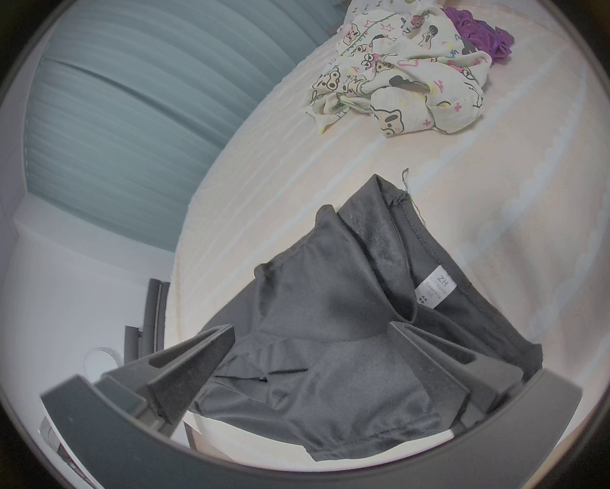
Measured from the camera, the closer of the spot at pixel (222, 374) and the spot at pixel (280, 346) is the spot at pixel (280, 346).
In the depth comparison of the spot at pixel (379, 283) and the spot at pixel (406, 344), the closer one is the spot at pixel (406, 344).
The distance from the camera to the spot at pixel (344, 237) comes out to 14.6 centimetres.
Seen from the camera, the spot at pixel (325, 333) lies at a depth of 13.5 centimetres.
